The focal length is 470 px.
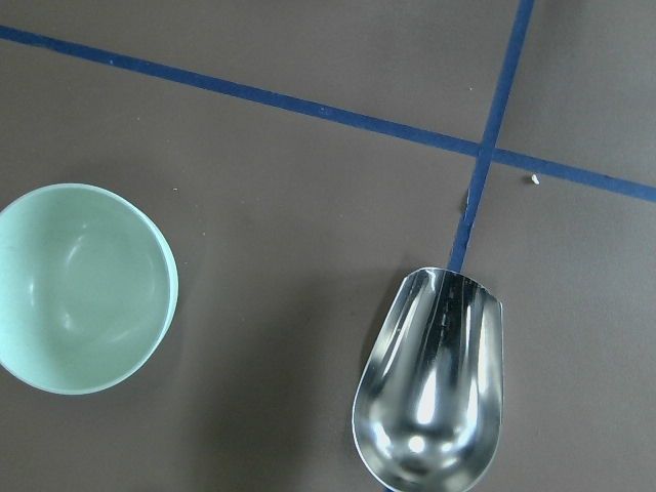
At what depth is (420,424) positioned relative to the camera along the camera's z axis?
0.32 metres

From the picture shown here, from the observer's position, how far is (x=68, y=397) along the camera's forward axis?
0.36 meters

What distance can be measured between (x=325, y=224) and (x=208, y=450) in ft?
0.62

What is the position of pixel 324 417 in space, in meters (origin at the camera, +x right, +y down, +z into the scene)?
(-0.004, 0.128, 0.351)

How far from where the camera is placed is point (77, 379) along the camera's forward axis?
329 millimetres

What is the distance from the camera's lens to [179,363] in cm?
35.8

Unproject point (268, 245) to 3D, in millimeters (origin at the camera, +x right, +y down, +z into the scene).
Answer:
(-46, 1, 354)

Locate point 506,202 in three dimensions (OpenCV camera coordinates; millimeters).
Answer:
(129, -30, 344)

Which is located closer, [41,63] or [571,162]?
[571,162]

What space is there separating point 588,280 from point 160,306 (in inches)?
12.29

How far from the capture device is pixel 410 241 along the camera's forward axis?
1.140ft

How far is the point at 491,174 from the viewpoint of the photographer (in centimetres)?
34.4

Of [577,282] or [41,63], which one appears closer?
[577,282]

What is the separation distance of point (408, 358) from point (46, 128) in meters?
0.32

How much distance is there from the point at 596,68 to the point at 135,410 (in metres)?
0.42

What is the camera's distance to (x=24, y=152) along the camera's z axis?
364 mm

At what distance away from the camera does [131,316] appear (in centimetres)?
35.4

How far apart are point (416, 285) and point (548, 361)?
0.369 feet

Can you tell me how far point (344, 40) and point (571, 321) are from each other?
0.862 feet

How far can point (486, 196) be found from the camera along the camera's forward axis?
34.4cm
